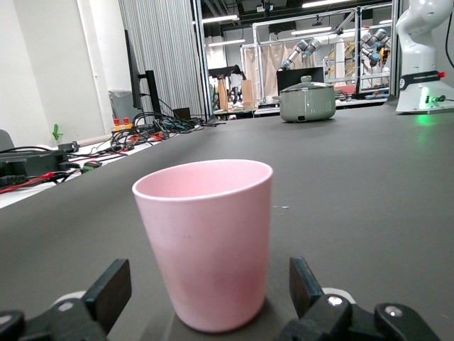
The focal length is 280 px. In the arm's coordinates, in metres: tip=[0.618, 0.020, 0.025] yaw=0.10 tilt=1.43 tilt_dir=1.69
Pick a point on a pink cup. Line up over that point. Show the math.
Pink cup: at (206, 209)
Where the gripper would land: (216, 306)
Offset right in the picture ~ 0.008 m, after correcting for the viewing angle (in raw pixels, the point is left of the landing spot)
Offset up in the picture ~ -0.034 m, after correcting for the viewing angle (in raw pixels, the point is above the landing spot)
Picture right, in the arm's axes = (cos(yaw), sin(yaw)) = (cos(0.10), sin(0.10)) = (0.995, 0.100)
Picture up, in the arm's axes = (-sin(yaw), cos(yaw)) = (-0.100, 0.995)
Move = offset right * picture right + offset up * picture up = 0.008 * (0.995, 0.100) + (-0.034) * (-0.100, 0.995) = (0.011, -0.033) m
Target = tip + move = (0.618, 0.020) + (0.011, -0.033) = (0.629, -0.013) m
Length of the move = sqrt(0.011**2 + (-0.033)**2) = 0.035 m
Lined up before the move (within 0.02 m)? 0.035 >= 0.02, so no
